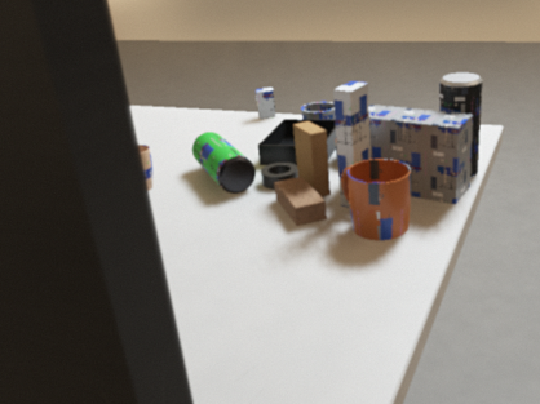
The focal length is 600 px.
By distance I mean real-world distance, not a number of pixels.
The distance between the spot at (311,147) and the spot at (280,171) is 113 mm.
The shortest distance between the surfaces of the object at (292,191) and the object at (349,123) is 29 mm.
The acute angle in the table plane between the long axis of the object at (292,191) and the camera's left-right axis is 74°.
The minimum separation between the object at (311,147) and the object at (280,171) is 8 mm.
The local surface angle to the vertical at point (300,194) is 90°.
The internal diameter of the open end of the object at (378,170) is 67 mm.
